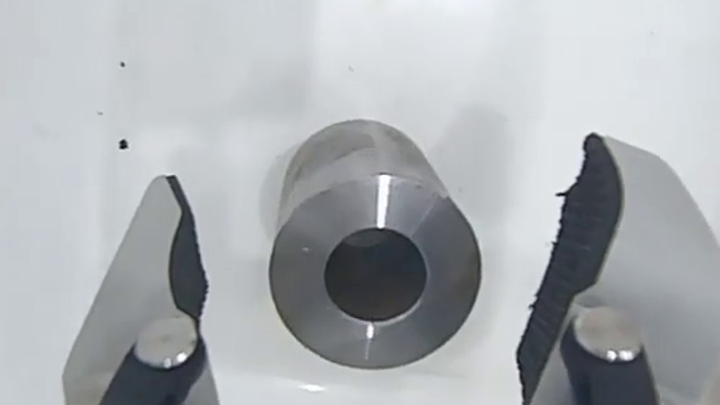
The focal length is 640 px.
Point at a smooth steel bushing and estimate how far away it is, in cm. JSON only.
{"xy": [376, 278], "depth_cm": 11.6}
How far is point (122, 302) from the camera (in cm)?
9.6
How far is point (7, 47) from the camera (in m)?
0.148
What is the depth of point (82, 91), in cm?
15.1
